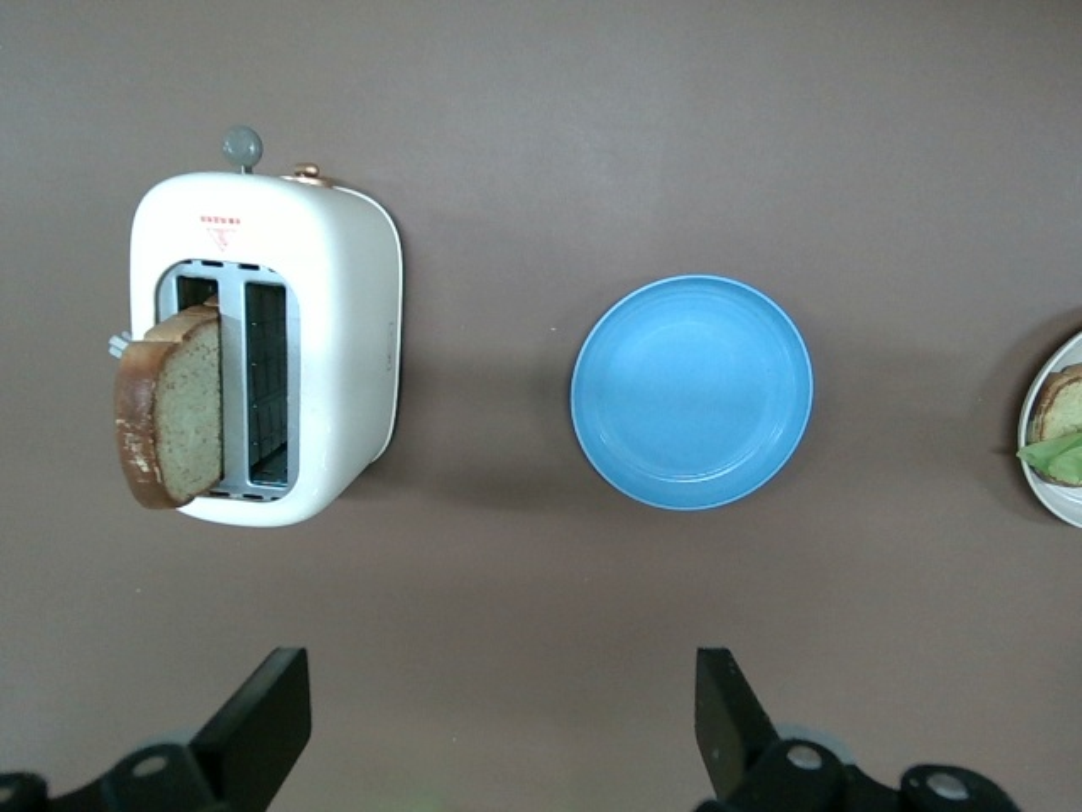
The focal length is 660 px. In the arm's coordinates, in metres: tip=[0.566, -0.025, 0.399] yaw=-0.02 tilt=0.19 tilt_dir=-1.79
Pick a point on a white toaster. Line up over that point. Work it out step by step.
White toaster: at (349, 339)
Going straight down, the gripper lands at: (552, 354)
Offset right in the image ≈ -0.125 m
Offset up in the image ≈ 0.039 m
Image right, in the arm's axes = (cos(yaw), sin(yaw)) = (cos(-0.02), sin(-0.02)) = (1.000, -0.020)
Image up, in the arm's axes = (-sin(yaw), cos(yaw)) = (0.020, 1.000)
Move = offset right * image right + offset up * image up = -0.125 * (1.000, -0.020) + 0.039 * (0.020, 1.000) = (-0.124, 0.042) m
Goal = tip + move = (0.566, -0.025) + (-0.124, 0.042) = (0.442, 0.017) m
Length of the move = sqrt((-0.124)^2 + 0.042^2) = 0.131 m
Lined up before moving (within 0.02 m)? 0.131 >= 0.02, so no
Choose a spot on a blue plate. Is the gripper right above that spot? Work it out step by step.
Blue plate: at (690, 395)
Going straight down, the gripper lands at: (552, 354)
Offset right in the image ≈ 0.117 m
Offset up in the image ≈ -0.035 m
Image right, in the arm's axes = (cos(yaw), sin(yaw)) = (cos(-0.02), sin(-0.02)) = (1.000, -0.020)
Image up, in the arm's axes = (-sin(yaw), cos(yaw)) = (0.020, 1.000)
Move = offset right * image right + offset up * image up = 0.117 * (1.000, -0.020) + (-0.035) * (0.020, 1.000) = (0.116, -0.037) m
Goal = tip + move = (0.566, -0.025) + (0.116, -0.037) = (0.682, -0.062) m
Length of the move = sqrt(0.116^2 + (-0.037)^2) = 0.122 m
Lined up (within 0.02 m)? 0.122 >= 0.02, so no
